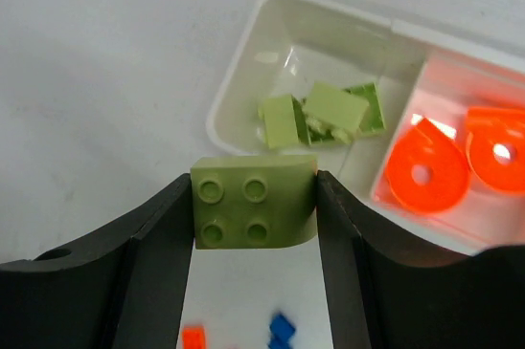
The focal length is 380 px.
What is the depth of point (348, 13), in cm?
20.3
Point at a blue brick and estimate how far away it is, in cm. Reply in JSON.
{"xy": [282, 327], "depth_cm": 25.0}
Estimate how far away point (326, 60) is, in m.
0.26
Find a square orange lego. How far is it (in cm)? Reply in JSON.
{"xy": [194, 339], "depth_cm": 26.7}
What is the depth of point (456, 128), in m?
0.23
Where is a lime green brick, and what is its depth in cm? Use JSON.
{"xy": [254, 201], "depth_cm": 12.8}
